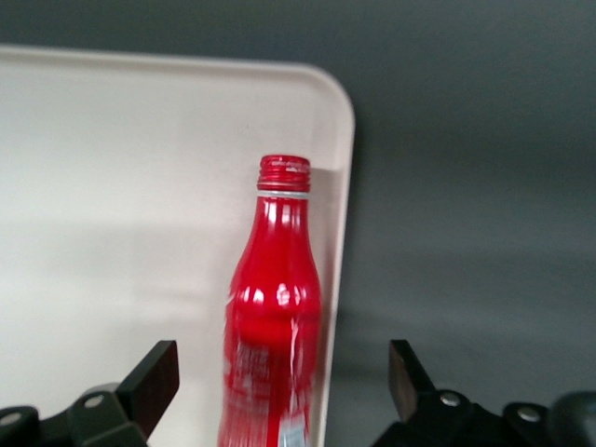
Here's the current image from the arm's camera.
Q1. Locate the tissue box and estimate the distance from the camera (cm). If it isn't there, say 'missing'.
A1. missing

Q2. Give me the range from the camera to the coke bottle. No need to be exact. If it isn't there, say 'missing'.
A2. 20 centimeters

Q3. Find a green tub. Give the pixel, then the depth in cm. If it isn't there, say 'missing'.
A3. missing

